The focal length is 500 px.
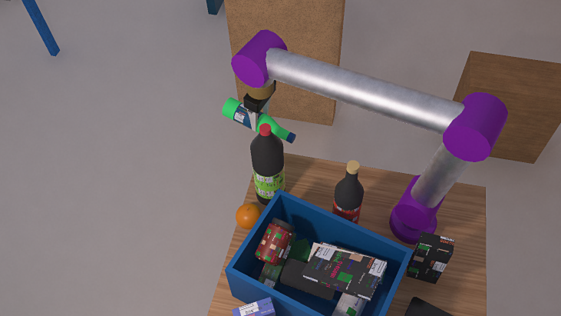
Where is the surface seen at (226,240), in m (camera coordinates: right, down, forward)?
(-0.250, 0.378, 2.309)

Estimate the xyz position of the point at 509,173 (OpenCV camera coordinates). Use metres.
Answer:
(1.159, 0.077, 2.477)

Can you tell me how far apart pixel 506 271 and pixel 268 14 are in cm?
154.0

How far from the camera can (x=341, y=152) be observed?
2.585 metres

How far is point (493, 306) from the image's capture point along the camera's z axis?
6.830 ft

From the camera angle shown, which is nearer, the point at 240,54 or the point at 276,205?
the point at 240,54

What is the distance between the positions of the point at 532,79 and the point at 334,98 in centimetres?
146.1

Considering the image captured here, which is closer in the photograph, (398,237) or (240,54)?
(240,54)

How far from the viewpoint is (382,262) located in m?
1.221

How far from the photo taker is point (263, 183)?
139.6cm

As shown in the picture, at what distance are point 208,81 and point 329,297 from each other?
1.911 metres

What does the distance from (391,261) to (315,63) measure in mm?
540

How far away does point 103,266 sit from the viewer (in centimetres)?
225.4

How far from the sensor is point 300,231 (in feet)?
4.662

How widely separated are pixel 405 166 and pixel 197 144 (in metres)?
1.083

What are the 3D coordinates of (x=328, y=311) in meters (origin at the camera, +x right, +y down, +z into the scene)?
(0.126, 0.400, 1.294)

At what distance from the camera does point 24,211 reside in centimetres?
243.4

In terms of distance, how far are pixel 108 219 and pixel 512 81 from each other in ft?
6.430

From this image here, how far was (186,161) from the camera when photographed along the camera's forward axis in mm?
2580

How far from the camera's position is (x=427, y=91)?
9.257 ft
